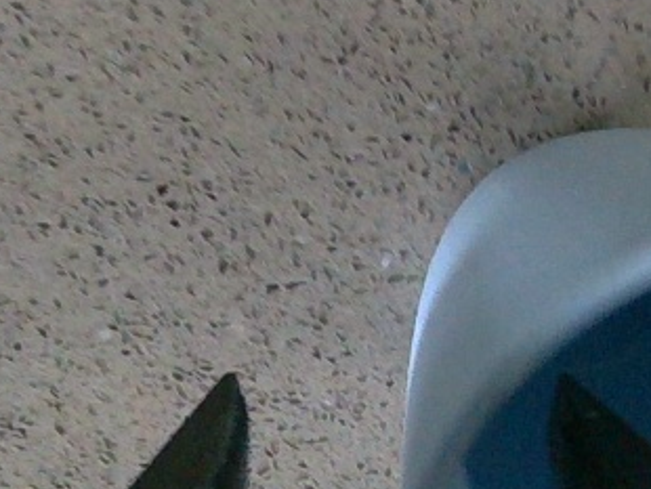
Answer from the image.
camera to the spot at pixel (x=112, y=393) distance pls 18.9 centimeters
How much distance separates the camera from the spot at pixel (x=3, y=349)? 18.9 centimeters
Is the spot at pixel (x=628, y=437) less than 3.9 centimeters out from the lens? Nope
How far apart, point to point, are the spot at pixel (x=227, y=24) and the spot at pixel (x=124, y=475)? 10.4 centimeters
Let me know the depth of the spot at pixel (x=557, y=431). 9.5 centimeters
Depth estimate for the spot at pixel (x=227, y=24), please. 17.6 centimeters
